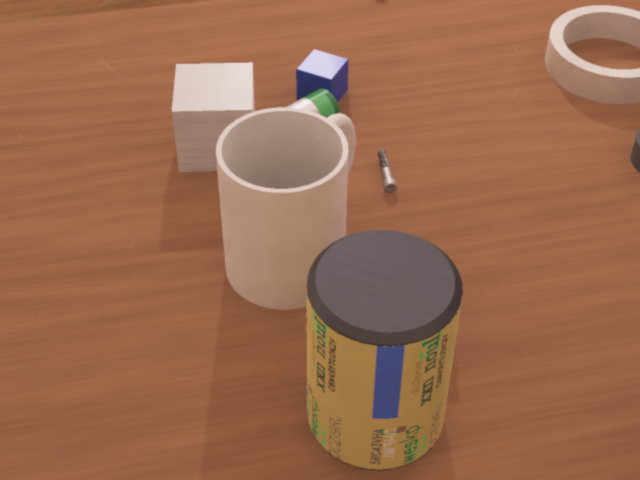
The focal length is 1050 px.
- Looking at this photo, what's the depth of the cube at (322, 75) in millimeters? Number only.
= 744
- Looking at this photo, what's the depth of the bolt at (386, 173) in millimeters? Number only.
= 702
- Looking at this photo, what's the depth of pixel (315, 354) in millimeters? Number only.
= 506
- Looking at this photo, what's the depth of the can at (380, 347) in millimeters? Number only.
= 471
- Looking at this photo, what's the depth of pixel (320, 189) in millimeters? Number only.
= 566
- Looking at this photo, what's the depth of pixel (296, 321) in millimeters? Number only.
= 619
- Give the depth of pixel (619, 474) relative to the camera. Use millimeters. Number only.
= 546
